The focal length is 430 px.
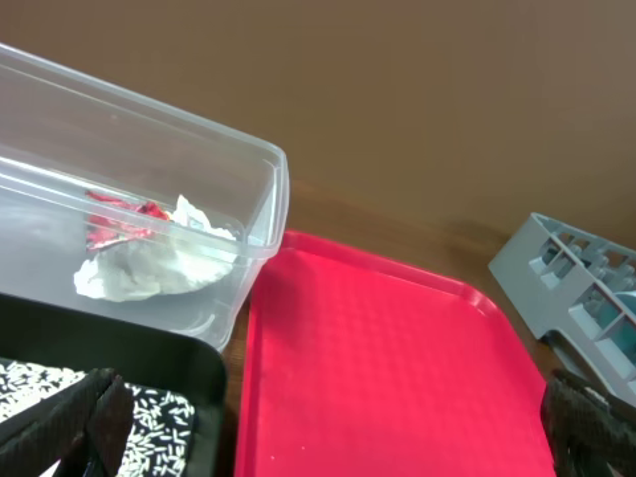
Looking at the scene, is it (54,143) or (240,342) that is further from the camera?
(54,143)

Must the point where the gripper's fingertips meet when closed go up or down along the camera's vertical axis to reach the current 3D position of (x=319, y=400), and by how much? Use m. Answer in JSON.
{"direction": "down", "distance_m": 0.083}

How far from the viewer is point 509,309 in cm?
55.3

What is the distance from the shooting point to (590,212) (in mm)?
688

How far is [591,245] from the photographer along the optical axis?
2.095 ft

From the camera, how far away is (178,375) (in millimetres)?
269

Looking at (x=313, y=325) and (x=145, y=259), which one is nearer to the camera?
(x=145, y=259)

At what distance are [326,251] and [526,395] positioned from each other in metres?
0.247

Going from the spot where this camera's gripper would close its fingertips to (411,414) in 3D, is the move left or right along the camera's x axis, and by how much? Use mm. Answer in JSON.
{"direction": "right", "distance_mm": 70}

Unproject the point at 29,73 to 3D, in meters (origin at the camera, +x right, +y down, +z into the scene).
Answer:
(-0.236, -0.135, 0.361)

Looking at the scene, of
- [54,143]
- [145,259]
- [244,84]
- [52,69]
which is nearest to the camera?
[145,259]

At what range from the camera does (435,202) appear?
660 millimetres

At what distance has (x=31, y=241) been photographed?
330mm

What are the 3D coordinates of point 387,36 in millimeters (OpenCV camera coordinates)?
(87, -252, 532)

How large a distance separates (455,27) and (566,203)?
13.49 inches

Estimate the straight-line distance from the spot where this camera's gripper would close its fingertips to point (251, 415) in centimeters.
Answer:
20.4

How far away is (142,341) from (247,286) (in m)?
0.075

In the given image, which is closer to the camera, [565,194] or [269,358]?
[269,358]

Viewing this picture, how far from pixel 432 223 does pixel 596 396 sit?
0.622m

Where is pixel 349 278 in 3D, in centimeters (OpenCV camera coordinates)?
(3.4, 4.3, 45.8)

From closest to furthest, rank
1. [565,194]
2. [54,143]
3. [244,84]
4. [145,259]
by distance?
1. [145,259]
2. [54,143]
3. [244,84]
4. [565,194]

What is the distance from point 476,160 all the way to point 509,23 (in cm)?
18.5

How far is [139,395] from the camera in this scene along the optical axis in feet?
0.866

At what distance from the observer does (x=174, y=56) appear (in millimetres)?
530

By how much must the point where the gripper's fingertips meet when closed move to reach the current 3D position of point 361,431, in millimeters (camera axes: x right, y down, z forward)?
(27, 102, 205)

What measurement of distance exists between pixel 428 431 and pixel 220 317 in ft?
0.592

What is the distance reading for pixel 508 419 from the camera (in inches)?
14.47
